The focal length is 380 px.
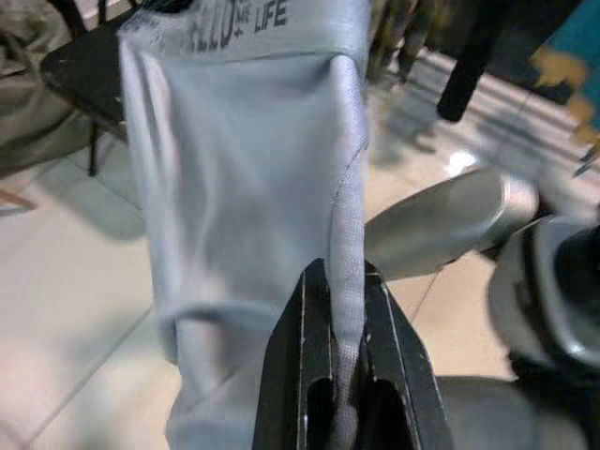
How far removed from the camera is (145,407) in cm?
83.7

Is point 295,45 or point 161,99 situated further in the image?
point 161,99

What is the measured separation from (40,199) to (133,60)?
1.00 metres

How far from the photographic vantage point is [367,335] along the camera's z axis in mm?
72

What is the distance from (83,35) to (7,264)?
58.6 cm

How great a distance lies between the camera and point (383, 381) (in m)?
0.07

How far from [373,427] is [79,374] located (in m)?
0.98

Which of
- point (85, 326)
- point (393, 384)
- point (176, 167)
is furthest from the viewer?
point (85, 326)

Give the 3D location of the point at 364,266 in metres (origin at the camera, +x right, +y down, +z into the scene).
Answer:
(0.012, 0.009, 0.078)

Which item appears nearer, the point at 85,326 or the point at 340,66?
the point at 340,66

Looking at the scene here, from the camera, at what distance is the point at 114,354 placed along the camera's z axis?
874mm

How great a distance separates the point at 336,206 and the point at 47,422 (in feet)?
3.30

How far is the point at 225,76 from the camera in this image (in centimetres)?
16.2

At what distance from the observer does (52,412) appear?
0.81 meters

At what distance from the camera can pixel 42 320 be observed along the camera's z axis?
883 mm

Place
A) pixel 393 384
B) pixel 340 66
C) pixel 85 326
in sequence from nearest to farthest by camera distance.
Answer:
pixel 393 384, pixel 340 66, pixel 85 326

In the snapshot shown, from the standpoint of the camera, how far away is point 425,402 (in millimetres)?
63

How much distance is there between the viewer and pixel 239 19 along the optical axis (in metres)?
0.15

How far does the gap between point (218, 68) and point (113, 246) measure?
3.112 feet

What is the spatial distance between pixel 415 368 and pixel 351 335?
1.3 centimetres

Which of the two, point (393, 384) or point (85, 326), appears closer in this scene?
point (393, 384)

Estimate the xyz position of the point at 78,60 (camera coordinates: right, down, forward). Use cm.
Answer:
(-50.3, -36.8, 83.3)

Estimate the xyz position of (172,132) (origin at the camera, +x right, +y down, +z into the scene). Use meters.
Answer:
(-0.070, -0.049, 0.200)
